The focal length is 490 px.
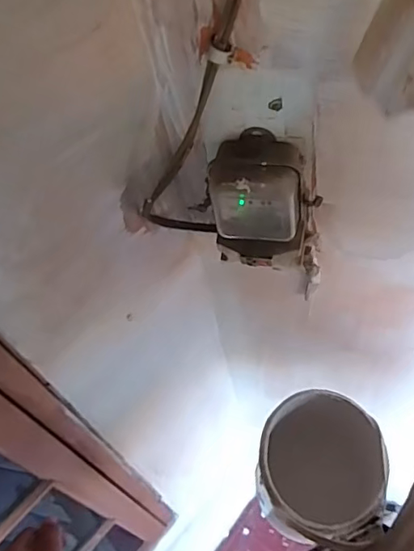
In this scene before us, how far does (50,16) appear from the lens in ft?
1.426

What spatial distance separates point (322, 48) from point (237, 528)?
2166 millimetres

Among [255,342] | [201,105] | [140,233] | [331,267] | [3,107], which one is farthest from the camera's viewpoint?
[255,342]

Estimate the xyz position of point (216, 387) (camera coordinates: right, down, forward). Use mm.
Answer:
(27, 259, 1229)

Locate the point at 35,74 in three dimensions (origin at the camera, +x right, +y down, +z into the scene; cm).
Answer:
(-16.3, -19.2, 45.9)

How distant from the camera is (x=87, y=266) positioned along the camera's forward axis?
67.1 cm

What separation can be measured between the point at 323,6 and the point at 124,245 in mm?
408

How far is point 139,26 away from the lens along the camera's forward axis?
503 millimetres

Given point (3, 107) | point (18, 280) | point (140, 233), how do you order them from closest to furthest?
point (3, 107), point (18, 280), point (140, 233)

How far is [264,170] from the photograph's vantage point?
58.9 cm

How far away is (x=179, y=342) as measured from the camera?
100.6 cm

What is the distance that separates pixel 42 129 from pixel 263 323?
0.690 m

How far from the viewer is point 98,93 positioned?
1.709 feet

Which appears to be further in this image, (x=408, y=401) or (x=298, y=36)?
(x=408, y=401)

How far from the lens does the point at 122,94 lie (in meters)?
0.544

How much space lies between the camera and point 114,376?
892 millimetres

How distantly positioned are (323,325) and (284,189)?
0.465 metres

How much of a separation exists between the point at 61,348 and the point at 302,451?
392 mm

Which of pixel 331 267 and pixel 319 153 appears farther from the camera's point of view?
pixel 331 267

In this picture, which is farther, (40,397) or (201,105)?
(40,397)

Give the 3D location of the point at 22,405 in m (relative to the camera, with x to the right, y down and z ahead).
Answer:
(-0.247, 0.170, 0.733)

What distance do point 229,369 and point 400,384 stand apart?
40.1 centimetres

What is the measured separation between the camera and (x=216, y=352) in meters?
1.141
